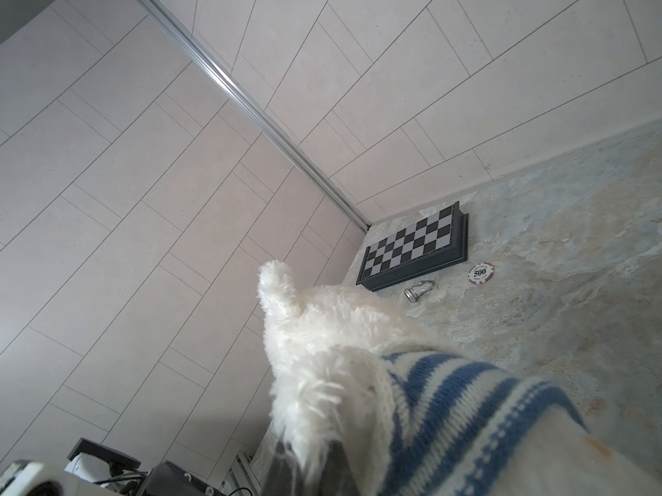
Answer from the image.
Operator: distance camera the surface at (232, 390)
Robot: 27 in.
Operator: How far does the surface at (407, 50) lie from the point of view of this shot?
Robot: 21 in.
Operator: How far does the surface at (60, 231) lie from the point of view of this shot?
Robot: 22 in.
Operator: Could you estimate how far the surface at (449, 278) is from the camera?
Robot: 21 in.
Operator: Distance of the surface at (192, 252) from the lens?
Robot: 27 in.
